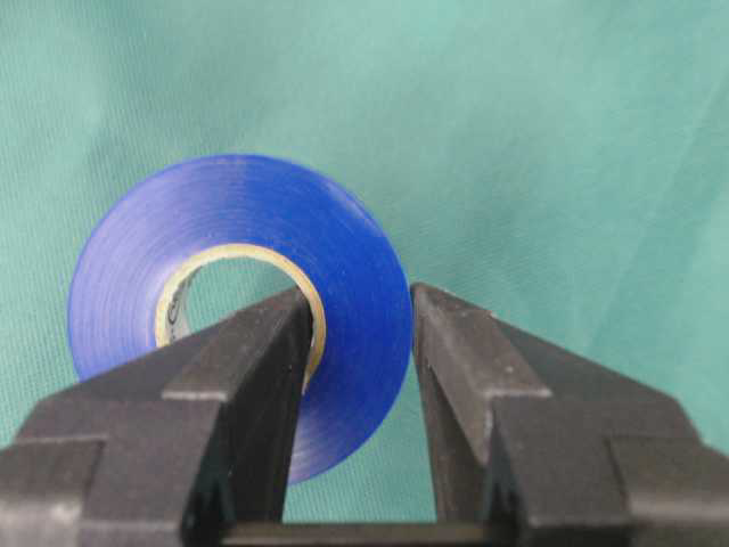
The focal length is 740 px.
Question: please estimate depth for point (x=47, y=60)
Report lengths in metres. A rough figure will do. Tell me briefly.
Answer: 0.22 m or so.

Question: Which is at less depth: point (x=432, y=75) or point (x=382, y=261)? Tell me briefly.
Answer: Looks like point (x=382, y=261).

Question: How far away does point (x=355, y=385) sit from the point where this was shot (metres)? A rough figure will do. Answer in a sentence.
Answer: Point (x=355, y=385) sits about 0.16 m away.

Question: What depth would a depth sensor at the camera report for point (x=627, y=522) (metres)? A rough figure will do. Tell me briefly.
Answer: 0.08 m or so.

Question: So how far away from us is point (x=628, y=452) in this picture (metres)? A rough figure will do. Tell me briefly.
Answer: 0.08 m, roughly.

